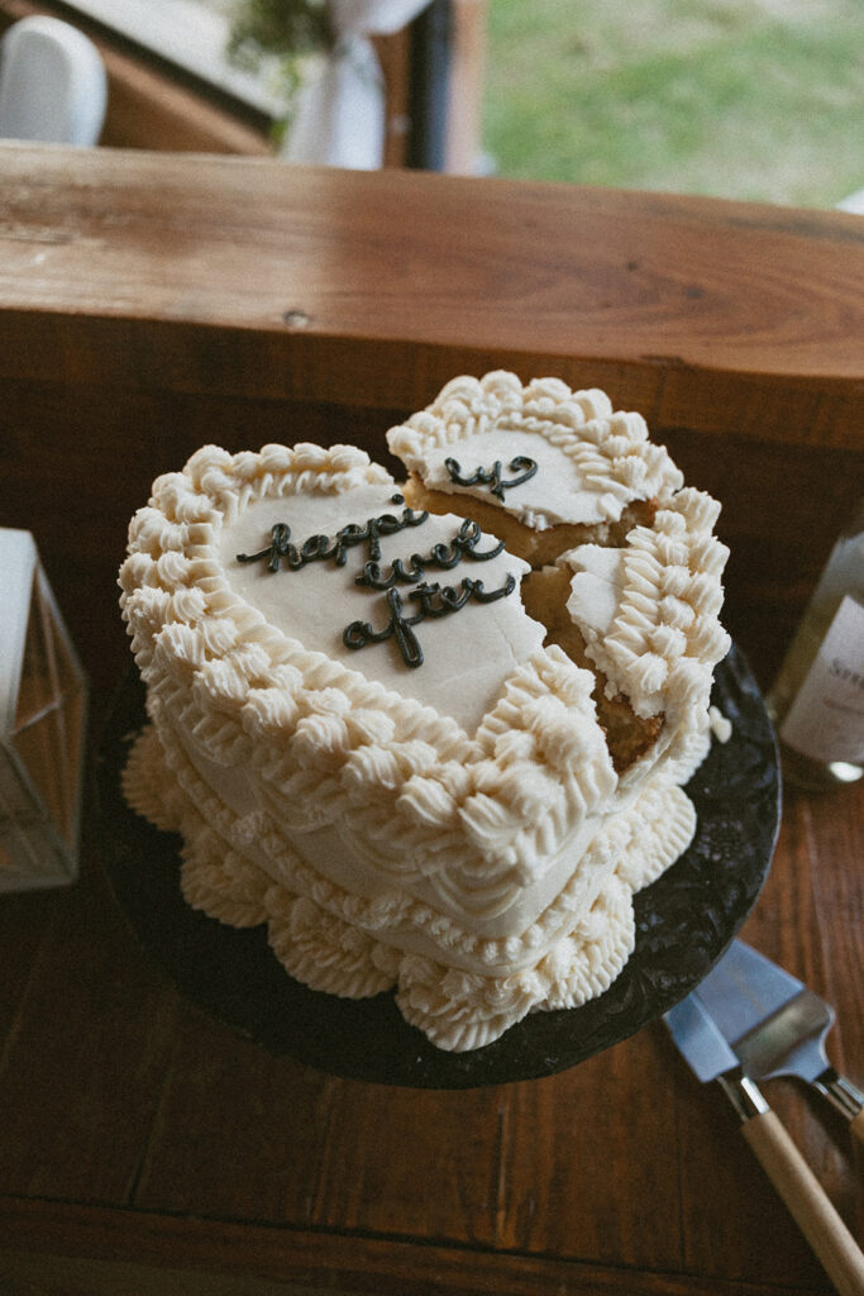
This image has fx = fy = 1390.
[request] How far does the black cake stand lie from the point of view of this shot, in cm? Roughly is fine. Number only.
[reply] 56
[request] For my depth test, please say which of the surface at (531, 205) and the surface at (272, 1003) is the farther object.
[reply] surface at (531, 205)
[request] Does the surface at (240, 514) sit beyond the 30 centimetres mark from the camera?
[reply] yes
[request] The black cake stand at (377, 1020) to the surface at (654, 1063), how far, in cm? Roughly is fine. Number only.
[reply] 15
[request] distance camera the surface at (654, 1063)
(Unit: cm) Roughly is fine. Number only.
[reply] 64
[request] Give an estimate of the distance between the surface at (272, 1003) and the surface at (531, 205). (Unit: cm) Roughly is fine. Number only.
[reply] 44
